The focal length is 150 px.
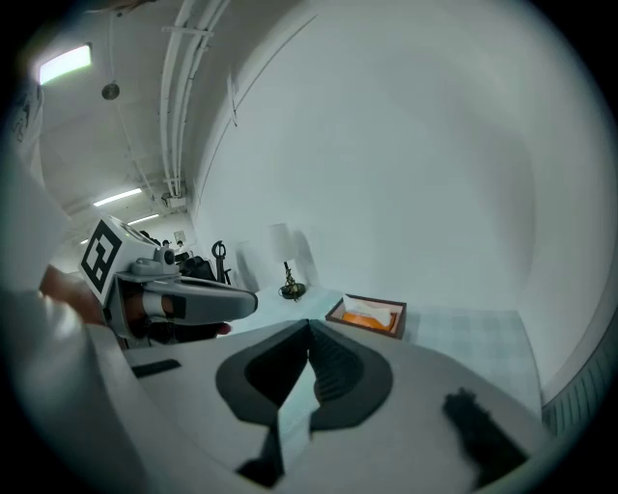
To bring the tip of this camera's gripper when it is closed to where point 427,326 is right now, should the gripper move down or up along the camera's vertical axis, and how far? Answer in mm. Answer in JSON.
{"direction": "down", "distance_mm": 182}

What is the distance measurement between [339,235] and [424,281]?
13.82 inches

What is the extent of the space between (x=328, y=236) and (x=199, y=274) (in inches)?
78.16

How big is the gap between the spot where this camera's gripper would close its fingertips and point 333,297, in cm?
56.5

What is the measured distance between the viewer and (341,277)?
0.637 meters

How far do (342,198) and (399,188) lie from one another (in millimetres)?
204

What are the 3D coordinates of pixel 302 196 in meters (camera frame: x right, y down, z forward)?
(-0.032, -0.231, 0.647)

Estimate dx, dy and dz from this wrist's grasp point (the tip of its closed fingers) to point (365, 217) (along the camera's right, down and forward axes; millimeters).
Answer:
(202, -155, 379)

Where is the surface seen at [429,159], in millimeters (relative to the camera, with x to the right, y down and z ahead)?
(328, -239, 298)

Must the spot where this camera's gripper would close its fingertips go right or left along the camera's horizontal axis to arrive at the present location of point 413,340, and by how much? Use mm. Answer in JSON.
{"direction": "right", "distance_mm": 290}

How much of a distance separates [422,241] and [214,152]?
1.910m

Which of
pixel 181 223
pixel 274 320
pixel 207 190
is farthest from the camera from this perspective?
pixel 181 223

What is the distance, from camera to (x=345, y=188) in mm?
503

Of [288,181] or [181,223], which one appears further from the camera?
[181,223]

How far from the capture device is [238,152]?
92.0cm

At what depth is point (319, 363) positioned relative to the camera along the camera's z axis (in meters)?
0.088

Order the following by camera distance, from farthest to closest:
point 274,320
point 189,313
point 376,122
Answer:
point 274,320 > point 376,122 > point 189,313

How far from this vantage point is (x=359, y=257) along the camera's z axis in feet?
1.794

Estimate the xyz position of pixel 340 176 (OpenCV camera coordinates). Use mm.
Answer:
(113, -260, 499)

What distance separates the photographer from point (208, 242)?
2667 millimetres

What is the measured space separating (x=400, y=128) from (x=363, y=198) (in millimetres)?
249

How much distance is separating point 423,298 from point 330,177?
0.555 m

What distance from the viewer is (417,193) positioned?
1.154ft

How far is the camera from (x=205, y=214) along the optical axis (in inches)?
88.11

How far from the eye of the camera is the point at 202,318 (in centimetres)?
10.0

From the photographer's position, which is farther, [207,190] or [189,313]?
[207,190]
